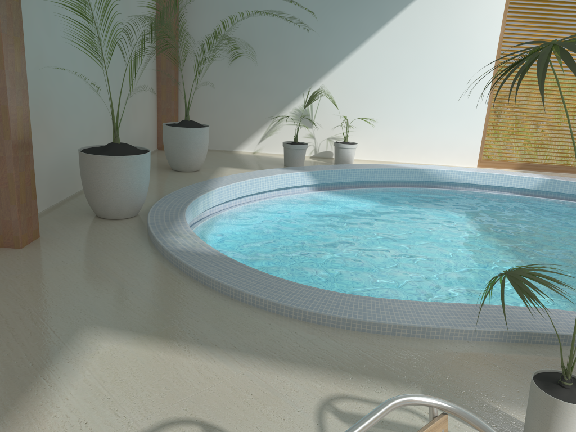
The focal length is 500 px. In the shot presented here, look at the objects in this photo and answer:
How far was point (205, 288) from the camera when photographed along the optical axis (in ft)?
11.4

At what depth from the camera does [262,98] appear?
875 cm

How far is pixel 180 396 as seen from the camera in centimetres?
233

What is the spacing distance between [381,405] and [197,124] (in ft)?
20.8

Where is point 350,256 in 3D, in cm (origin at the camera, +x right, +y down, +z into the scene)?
(63, 40, 500)

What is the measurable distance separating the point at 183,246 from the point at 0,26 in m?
2.02

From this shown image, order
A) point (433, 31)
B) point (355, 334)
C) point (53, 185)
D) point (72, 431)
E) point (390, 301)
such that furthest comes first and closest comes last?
point (433, 31) > point (53, 185) > point (390, 301) > point (355, 334) > point (72, 431)

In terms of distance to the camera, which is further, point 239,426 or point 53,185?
point 53,185

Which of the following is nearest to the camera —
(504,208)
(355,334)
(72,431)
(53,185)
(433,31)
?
(72,431)

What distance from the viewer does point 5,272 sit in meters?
3.51

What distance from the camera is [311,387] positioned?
2461mm

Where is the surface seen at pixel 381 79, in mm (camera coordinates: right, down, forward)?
(1618, -2356, 8616)

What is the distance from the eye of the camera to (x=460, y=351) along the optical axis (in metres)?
2.88

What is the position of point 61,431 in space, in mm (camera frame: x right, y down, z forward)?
(-938, 891, 2061)

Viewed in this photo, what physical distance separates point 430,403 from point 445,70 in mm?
8210

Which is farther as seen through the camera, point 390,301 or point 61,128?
point 61,128

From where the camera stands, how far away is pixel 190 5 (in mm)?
8358

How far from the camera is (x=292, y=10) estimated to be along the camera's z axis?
8.34m

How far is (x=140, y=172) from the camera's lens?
4711 millimetres

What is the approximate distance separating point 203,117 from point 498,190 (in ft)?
17.2

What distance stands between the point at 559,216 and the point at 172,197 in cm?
539

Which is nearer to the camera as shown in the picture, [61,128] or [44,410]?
[44,410]

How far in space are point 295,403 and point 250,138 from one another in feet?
23.1
